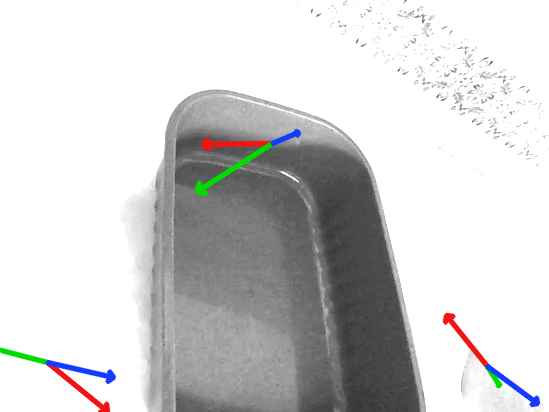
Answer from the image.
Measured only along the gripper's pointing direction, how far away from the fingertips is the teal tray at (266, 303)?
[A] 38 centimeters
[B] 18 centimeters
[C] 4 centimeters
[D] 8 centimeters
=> [B]
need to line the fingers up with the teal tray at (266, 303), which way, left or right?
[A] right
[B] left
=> [A]
